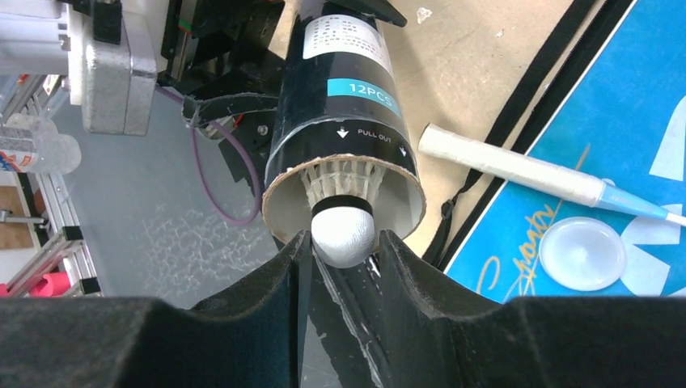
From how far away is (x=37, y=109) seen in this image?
29.14 inches

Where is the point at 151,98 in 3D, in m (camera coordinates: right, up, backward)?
(-0.083, 0.043, -0.146)

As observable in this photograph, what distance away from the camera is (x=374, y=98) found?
15.2 cm

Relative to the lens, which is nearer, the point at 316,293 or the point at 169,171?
the point at 316,293

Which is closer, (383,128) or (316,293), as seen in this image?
(383,128)

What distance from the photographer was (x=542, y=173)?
30.3cm

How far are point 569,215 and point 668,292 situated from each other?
0.09 meters

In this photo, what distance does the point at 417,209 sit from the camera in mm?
150

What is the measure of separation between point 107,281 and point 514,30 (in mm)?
735

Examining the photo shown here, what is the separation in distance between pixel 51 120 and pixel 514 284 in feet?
2.87

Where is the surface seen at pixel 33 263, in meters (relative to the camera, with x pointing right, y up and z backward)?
(-0.634, -0.129, -0.697)

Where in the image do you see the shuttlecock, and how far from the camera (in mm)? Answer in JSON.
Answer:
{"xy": [343, 231], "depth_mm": 131}

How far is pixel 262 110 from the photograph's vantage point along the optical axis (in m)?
0.24

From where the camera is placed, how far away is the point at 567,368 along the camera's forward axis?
0.03 m

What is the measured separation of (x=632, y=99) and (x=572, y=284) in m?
0.17

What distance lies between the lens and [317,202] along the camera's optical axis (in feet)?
0.45

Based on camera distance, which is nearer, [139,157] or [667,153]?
[667,153]

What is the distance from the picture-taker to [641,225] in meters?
0.29
